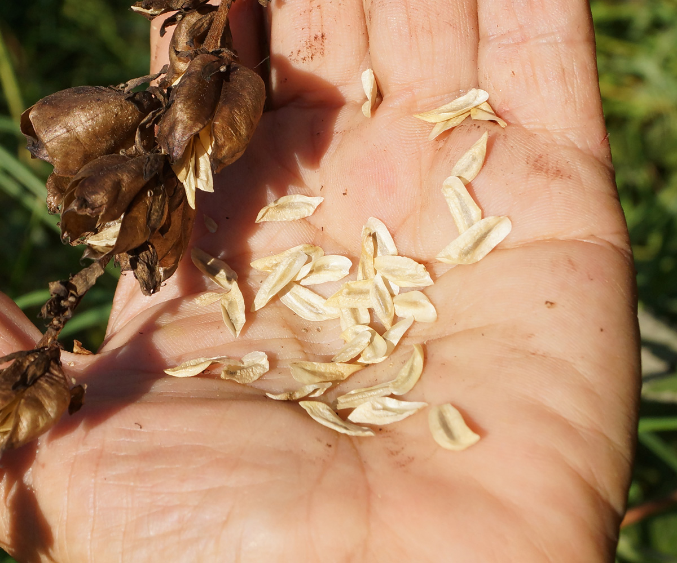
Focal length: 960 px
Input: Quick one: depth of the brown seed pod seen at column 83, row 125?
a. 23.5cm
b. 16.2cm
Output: b. 16.2cm
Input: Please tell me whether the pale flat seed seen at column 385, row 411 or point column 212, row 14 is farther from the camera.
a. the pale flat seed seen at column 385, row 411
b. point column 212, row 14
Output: b. point column 212, row 14
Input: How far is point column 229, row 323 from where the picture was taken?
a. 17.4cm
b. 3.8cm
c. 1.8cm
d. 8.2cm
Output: a. 17.4cm
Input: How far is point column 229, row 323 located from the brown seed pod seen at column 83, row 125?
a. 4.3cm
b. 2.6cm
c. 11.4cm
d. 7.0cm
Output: a. 4.3cm
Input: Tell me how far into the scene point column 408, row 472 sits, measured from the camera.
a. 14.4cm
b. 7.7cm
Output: a. 14.4cm
